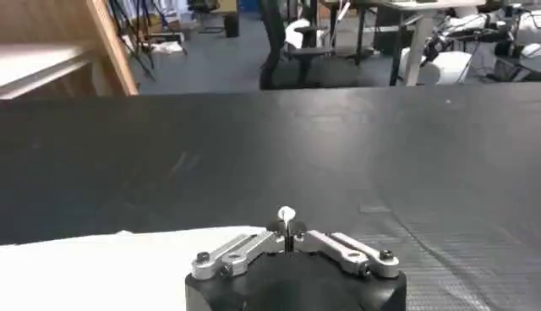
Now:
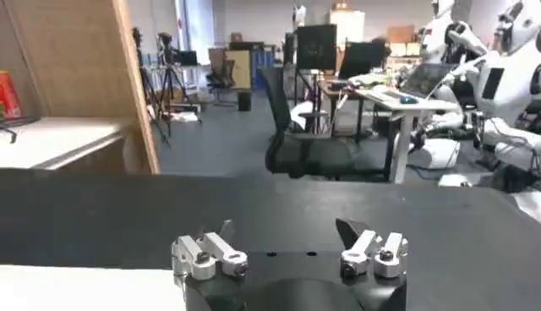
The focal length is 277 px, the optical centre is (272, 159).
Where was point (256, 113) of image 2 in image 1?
[246, 38]
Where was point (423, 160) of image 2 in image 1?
[430, 77]
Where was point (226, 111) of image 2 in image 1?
[212, 38]
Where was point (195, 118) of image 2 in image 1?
[179, 48]
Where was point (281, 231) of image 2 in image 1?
[292, 153]
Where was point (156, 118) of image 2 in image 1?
[135, 50]
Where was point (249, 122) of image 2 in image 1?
[239, 49]
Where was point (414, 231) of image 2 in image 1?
[473, 140]
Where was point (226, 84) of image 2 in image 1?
[210, 7]
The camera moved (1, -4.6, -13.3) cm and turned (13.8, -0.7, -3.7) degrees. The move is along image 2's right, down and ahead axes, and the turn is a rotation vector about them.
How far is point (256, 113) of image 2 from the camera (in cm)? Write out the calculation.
Same point in image 1: (246, 38)
Lens distortion: small
With the camera's turn undone = (246, 38) rotated by (-13.8, 0.7, 3.7) degrees = (256, 110)
Shift in y = 110 − 113 = -3 px, too small to triangulate
Depth by eye ≈ 527.9 cm
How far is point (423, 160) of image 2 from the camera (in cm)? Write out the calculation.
Same point in image 1: (430, 77)
Lens distortion: small
With the camera's turn undone = (430, 77) rotated by (-13.8, 0.7, 3.7) degrees = (431, 156)
Shift in x = 431 − 423 = 8 px, too small to triangulate
Depth by eye ≈ 259.1 cm
